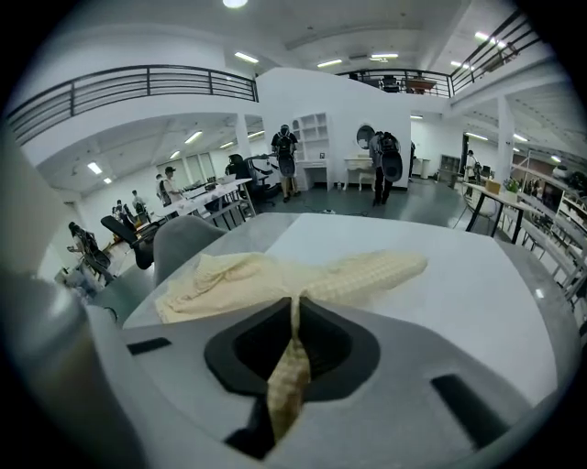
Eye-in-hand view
Query: More than 2.2 m between the camera and point (248, 144)?
Result: yes
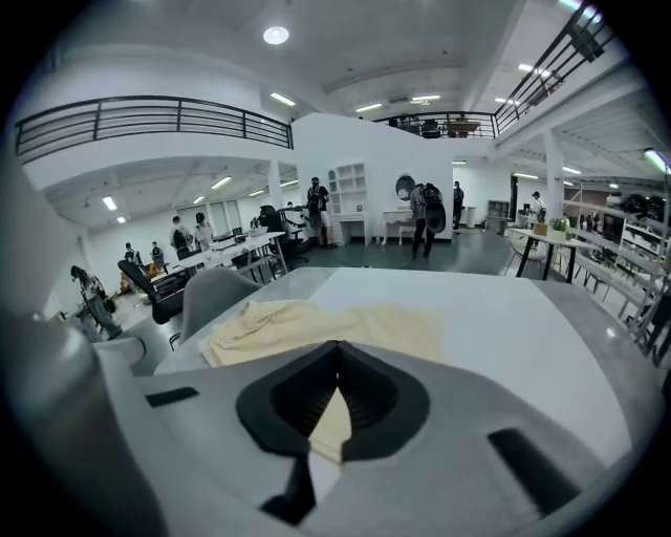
Query: More than 2 m between the camera and point (309, 257)?
Result: yes
